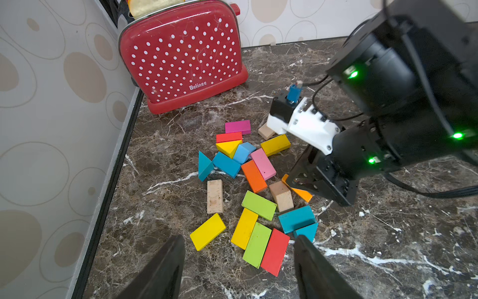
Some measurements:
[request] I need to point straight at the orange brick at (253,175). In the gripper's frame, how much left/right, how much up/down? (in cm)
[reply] The gripper should go 3.3cm to the right and 10.8cm down.
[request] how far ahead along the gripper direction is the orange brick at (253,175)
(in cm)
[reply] Approximately 21.8cm.
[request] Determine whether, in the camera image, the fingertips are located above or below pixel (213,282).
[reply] In the camera image, the fingertips are above pixel (213,282).
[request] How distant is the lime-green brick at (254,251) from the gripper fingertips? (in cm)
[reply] 21.5cm, roughly.
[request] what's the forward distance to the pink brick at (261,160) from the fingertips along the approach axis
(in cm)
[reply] Looks like 24.1cm.
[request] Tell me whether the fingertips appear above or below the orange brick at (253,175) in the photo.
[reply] The fingertips appear below the orange brick at (253,175) in the photo.
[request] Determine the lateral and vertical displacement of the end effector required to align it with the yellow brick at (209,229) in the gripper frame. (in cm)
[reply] You'd move 4.8cm to the left and 16.9cm down.
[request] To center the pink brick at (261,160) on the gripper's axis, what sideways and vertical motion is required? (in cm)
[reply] In gripper coordinates, pointing the fingers straight at the pink brick at (261,160) calls for a shift of 5.2cm to the right and 8.9cm down.
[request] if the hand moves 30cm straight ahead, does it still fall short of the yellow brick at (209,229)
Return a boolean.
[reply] False
